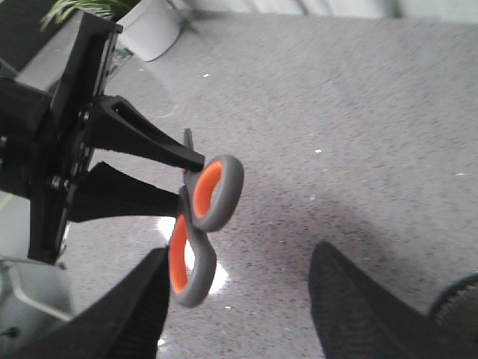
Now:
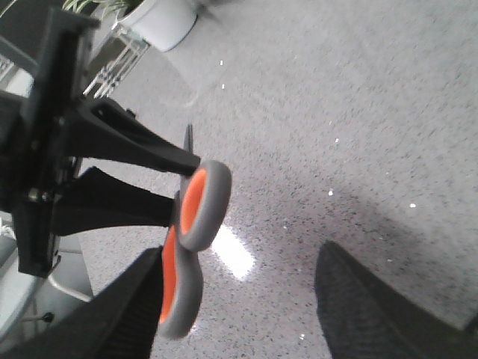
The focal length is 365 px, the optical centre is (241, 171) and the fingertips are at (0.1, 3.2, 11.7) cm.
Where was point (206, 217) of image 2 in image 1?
[224, 202]
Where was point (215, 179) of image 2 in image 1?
[231, 170]
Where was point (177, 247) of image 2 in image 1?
[190, 231]
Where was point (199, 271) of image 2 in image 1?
[211, 250]
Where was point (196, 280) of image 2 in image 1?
[210, 257]
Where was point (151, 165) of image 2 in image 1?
[163, 160]
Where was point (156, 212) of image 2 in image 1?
[162, 205]
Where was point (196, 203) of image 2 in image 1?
[209, 191]
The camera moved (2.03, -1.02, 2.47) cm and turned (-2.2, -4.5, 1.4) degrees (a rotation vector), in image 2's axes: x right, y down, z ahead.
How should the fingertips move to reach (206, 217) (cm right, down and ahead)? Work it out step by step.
Match in image 1: (224, 202)
Lens distortion: small
With the camera's turn undone = (224, 202) rotated by (2.2, 4.5, -1.4) degrees = (253, 188)
Shift in x = 253 - 206 = 47 px
Pixels from centre = 253 - 241 = 12 px
Depth = (focal length · move right - pixels from centre · move ahead) / shift = (365 · 2.03 - 12 · 2.47) / 47 = (740.95 - 29.64) / 47 = 711.31 / 47 = 15.1 cm
Right of the camera = (x - centre x) · depth / focal length = (206 - 241) · 15.1 / 365 = -1.4 cm
Down from the camera = (y - centre y) · depth / focal length = (217 - 171) · 15.1 / 365 = 1.9 cm
From the fingertips = (right, down, depth) - fingertips = (-1.4, 1.9, 15.1) - (0.1, 3.2, 11.7) = (-1.5, -1.3, 3.4) cm
Would closing now pinch that exact spot? no
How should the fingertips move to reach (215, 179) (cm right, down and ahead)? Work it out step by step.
Match in image 1: (231, 170)
Lens distortion: small
With the camera's turn undone = (231, 170) rotated by (2.2, 4.5, -1.4) degrees = (259, 156)
Shift in x = 259 - 215 = 44 px
Pixels from centre = 259 - 241 = 18 px
Depth = (focal length · move right - pixels from centre · move ahead) / shift = (365 · 2.03 - 18 · 2.47) / 44 = (740.95 - 44.46) / 44 = 696.49 / 44 = 15.8 cm
Right of the camera = (x - centre x) · depth / focal length = (215 - 241) · 15.8 / 365 = -1.1 cm
Down from the camera = (y - centre y) · depth / focal length = (179 - 171) · 15.8 / 365 = 0.3 cm
From the fingertips = (right, down, depth) - fingertips = (-1.1, 0.3, 15.8) - (0.1, 3.2, 11.7) = (-1.2, -2.9, 4.1) cm
Would closing now pinch that exact spot? no
